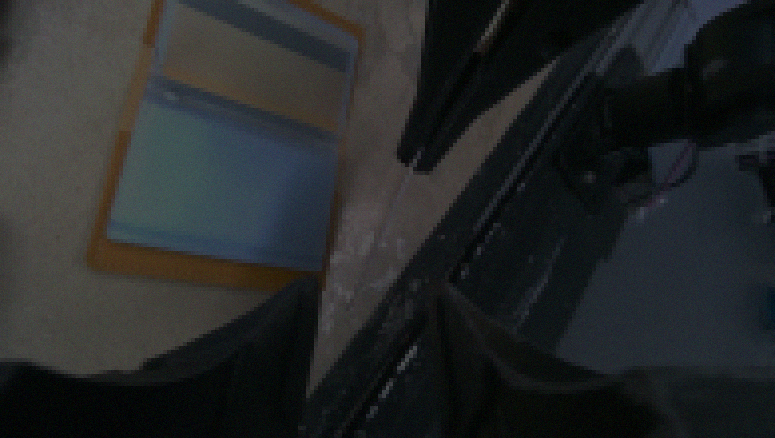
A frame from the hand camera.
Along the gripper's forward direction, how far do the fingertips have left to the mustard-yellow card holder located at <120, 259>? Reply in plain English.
About 0.6 in.

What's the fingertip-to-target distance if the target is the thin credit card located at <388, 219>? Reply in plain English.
3.8 in, roughly.

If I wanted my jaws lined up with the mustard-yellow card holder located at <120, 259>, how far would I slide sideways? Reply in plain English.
Estimate: 4.1 in to the left.

